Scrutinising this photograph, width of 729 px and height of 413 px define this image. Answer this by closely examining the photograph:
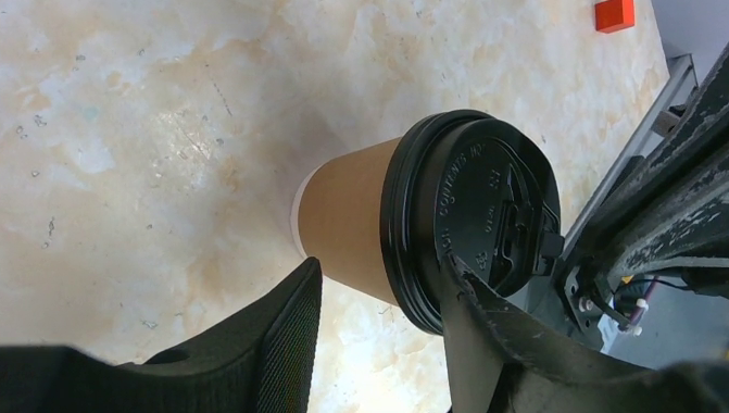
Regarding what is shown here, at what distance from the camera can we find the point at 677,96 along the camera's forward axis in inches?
21.81

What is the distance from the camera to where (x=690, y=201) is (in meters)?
0.12

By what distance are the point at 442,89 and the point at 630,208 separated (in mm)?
195

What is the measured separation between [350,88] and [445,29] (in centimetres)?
9.2

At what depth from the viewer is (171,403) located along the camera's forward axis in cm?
4.6

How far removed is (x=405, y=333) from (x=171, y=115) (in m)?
0.18

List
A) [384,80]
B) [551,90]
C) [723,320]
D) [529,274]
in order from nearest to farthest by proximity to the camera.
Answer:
[529,274], [384,80], [551,90], [723,320]

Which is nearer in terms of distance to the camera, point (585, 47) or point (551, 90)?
point (551, 90)

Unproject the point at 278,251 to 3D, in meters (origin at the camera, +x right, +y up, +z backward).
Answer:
(-0.042, -0.022, -0.232)

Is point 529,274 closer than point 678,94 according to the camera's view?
Yes

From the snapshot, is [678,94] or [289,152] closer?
[289,152]

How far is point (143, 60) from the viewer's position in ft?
0.64

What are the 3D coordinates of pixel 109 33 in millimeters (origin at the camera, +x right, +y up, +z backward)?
(-101, 68, -187)

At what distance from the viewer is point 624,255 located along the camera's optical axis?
0.397 ft

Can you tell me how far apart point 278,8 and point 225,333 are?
190mm

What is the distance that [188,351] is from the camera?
0.251 feet

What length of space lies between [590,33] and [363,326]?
13.76 inches

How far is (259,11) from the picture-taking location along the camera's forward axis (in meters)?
0.23

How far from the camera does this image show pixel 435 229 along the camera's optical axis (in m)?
0.15

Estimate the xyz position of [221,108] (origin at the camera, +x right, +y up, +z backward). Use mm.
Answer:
(-65, 45, -215)

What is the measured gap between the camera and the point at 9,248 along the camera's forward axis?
0.17m

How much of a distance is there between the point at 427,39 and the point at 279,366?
25.6 cm

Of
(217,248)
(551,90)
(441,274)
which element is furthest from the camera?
(551,90)
